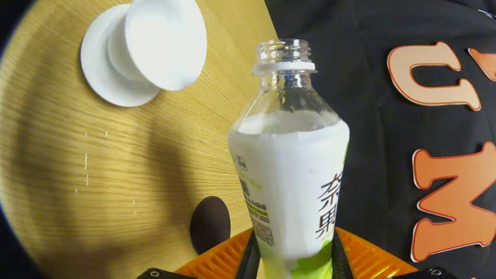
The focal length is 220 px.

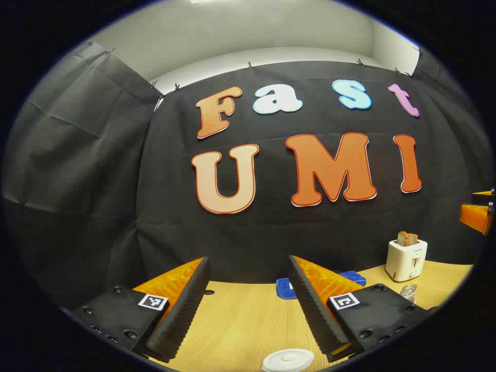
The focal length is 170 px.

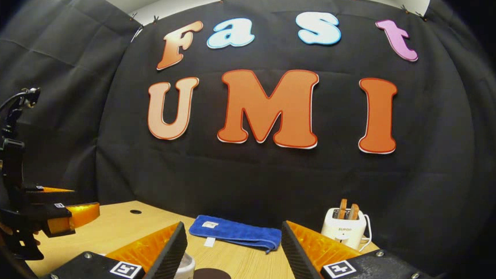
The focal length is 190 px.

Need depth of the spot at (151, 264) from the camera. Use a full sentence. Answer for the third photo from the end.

As far as I can tell, the spot at (151, 264) is 13.4 cm from the camera.

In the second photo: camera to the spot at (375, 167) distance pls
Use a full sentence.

The z-distance from the camera to the spot at (375, 167) is 55.4 cm.

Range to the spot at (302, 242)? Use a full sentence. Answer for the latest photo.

The distance from the camera to the spot at (302, 242) is 10.4 cm.

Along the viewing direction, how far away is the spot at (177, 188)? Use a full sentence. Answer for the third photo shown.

The z-distance from the camera to the spot at (177, 188) is 72.9 cm.

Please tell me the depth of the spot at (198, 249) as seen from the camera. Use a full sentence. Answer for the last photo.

The spot at (198, 249) is at a depth of 44.3 cm.

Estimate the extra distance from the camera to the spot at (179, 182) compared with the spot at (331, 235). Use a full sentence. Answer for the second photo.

The depth of the spot at (179, 182) exceeds that of the spot at (331, 235) by 17.3 cm.

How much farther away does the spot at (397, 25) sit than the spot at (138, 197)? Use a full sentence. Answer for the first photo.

The depth gap between the spot at (138, 197) and the farther spot at (397, 25) is 29.7 cm.

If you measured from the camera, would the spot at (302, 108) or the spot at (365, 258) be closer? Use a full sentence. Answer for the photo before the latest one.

Of the spot at (302, 108) and the spot at (365, 258), the camera is closer to the spot at (365, 258).

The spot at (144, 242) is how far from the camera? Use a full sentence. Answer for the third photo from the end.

From where the picture was taken, the spot at (144, 242) is about 13.7 cm away.

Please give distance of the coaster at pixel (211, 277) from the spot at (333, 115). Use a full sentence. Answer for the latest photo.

As the crow flies, the coaster at pixel (211, 277) to the spot at (333, 115) is 64.1 cm.

